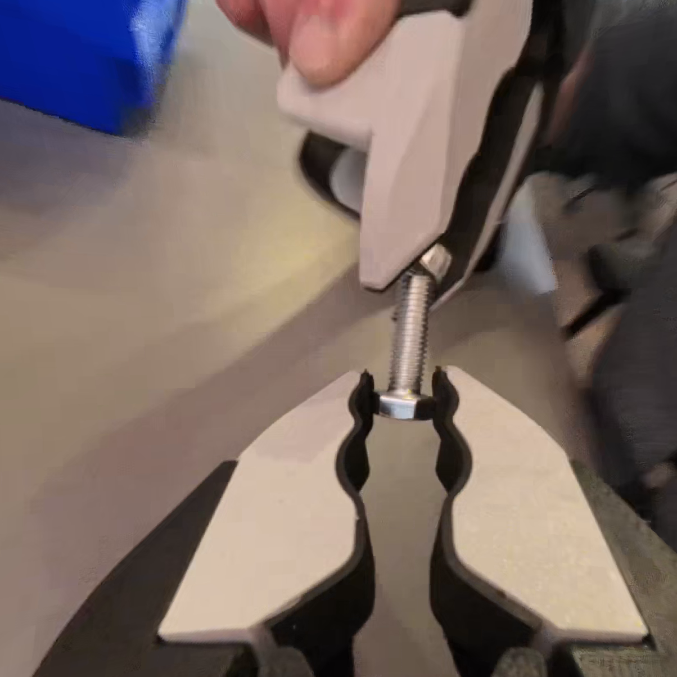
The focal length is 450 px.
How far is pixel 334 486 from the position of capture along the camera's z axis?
0.083m

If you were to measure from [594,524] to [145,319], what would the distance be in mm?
234

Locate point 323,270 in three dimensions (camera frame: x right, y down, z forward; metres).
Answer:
(-0.007, -0.041, 0.321)

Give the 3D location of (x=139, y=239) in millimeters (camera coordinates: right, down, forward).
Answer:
(-107, -50, 285)

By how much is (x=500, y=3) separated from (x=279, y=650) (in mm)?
134

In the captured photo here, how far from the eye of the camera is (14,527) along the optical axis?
0.174 meters

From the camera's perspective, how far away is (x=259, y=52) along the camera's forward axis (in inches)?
18.84

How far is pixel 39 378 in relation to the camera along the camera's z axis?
0.705 feet

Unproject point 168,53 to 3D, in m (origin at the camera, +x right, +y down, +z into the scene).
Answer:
(-0.109, -0.184, 0.366)

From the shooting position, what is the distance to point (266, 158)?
37.9 centimetres

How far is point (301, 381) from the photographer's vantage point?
0.842 ft

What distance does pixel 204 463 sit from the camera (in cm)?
21.0

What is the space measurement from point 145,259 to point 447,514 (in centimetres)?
24.7

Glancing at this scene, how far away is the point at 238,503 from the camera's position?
3.21 inches

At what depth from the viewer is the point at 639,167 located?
1.198 ft
